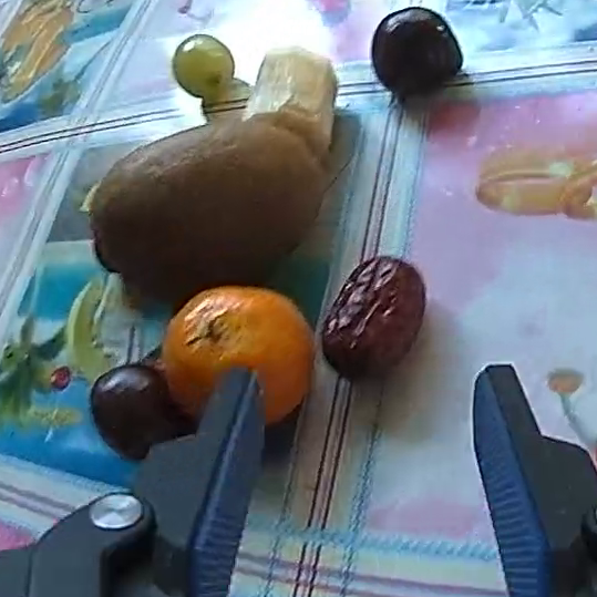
distance the red date at column 372, row 319 and the kiwi at column 204, row 198
In cm, please.
Answer:
5.1
Which has the larger depth value, the kiwi at column 204, row 198 or the grape at column 201, row 62?
Answer:
grape
The red date at column 372, row 319: how long, in cm?
Answer:
3.1
I'm about to grab the red date at column 372, row 319. How wide is it, in cm?
Answer:
2.1
Depth of the red date at column 372, row 319 from the viewer, in cm?
Answer:
15.4
How far does the dark plum at column 135, row 404 lie from the point of view of this shot, in cm?
Answer:
15.6
